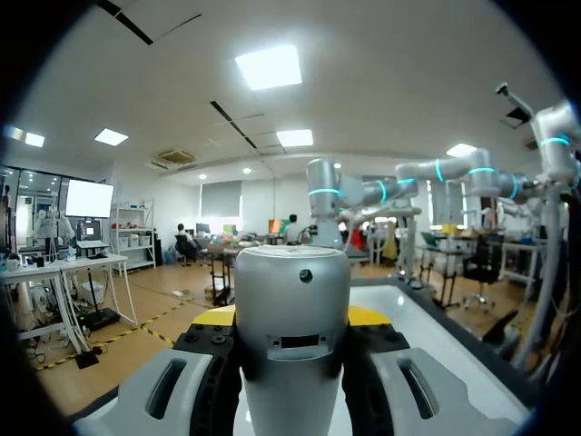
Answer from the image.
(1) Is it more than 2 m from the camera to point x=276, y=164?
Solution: yes
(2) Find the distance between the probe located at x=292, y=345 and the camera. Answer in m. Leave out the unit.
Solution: 0.07
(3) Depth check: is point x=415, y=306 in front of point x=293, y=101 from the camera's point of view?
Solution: yes
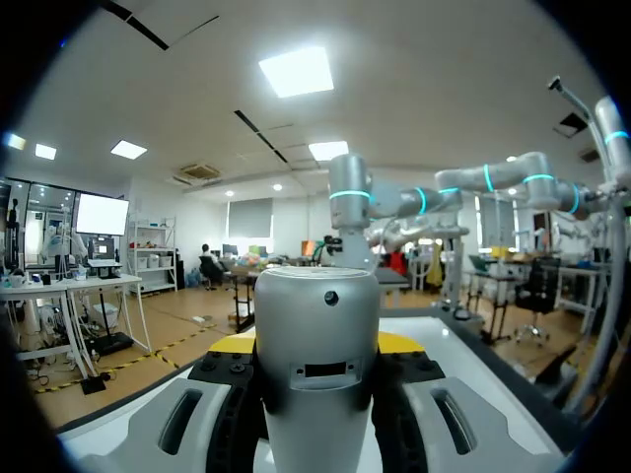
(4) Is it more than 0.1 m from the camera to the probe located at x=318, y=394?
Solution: no
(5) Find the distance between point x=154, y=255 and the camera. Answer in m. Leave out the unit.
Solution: 3.42
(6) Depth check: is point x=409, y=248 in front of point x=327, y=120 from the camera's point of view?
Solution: no
